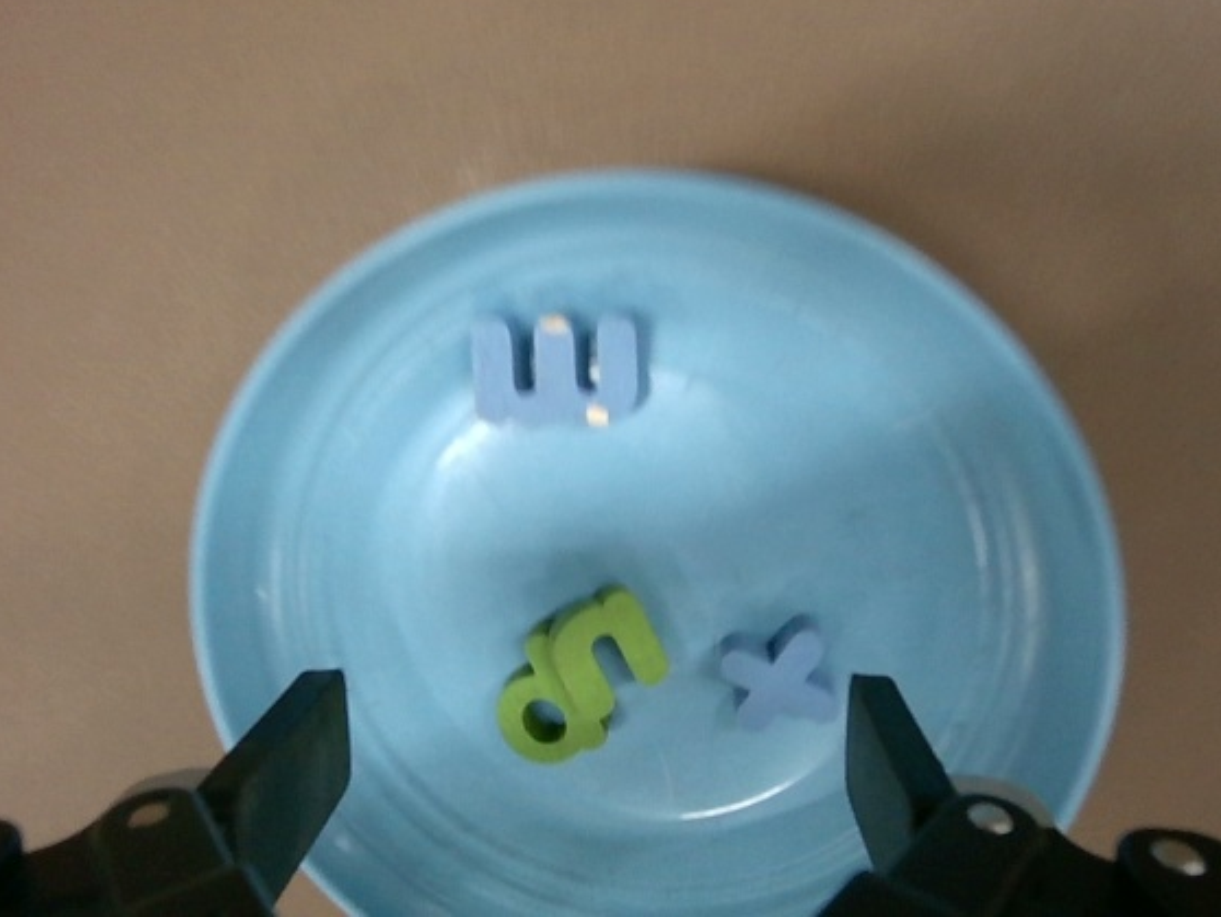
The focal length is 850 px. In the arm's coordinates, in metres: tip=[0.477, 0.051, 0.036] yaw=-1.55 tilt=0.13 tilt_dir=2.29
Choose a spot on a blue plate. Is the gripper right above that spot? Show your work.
Blue plate: at (972, 436)
Where the gripper would land: (620, 643)
Gap right in the image ≈ 0.077 m
Gap up in the image ≈ 0.049 m
Image right, in the arm's axes = (cos(yaw), sin(yaw)) = (cos(-1.55), sin(-1.55)) = (0.021, -1.000)
Image up, in the arm's axes = (-sin(yaw), cos(yaw)) = (1.000, 0.021)
Move = gap right × image right + gap up × image up = 0.077 × (0.021, -1.000) + 0.049 × (1.000, 0.021) = (0.051, -0.076) m
Target = tip + move = (0.477, 0.051) + (0.051, -0.076) = (0.528, -0.025) m
Length of the move = √(0.051² + (-0.076)²) = 0.092 m
Lined up (within 0.02 m)? 0.092 ≥ 0.02, so no
